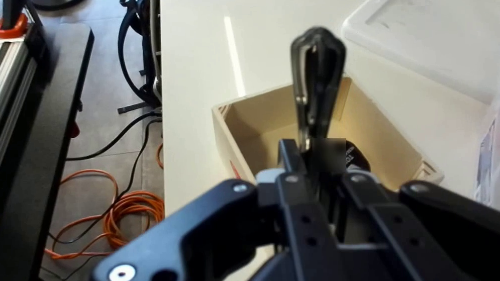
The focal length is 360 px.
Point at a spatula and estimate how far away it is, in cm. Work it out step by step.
Position in the image: (321, 82)
Edges: (318, 27), (318, 137)
Size in pixels = 137 - 27 = 110 px
Actual size ~ 4.5 cm
Distance from the camera = focal length * actual size / size in pixels = 360 * 4.5 / 110 = 14.7 cm
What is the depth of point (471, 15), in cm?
48.0
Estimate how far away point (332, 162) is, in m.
0.14
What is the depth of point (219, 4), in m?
0.52
